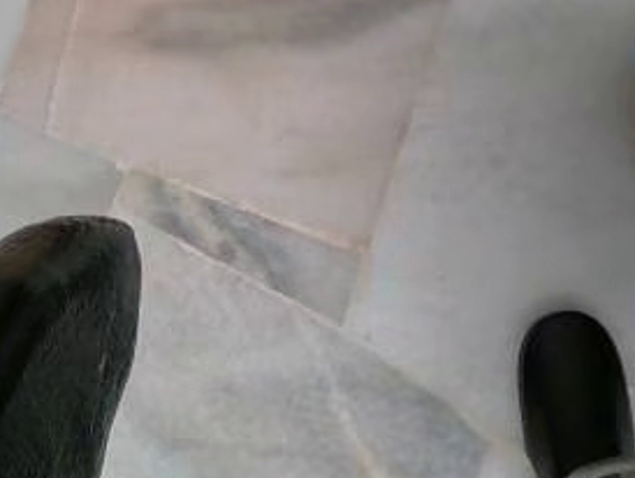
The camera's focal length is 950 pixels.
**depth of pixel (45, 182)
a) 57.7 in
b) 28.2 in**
b) 28.2 in

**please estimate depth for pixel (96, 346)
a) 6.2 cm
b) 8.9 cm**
b) 8.9 cm

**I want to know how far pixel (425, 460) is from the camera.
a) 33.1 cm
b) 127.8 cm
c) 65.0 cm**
c) 65.0 cm

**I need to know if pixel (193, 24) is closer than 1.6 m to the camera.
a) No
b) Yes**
b) Yes

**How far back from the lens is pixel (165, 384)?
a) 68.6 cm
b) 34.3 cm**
a) 68.6 cm

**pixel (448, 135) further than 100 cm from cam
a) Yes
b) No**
b) No

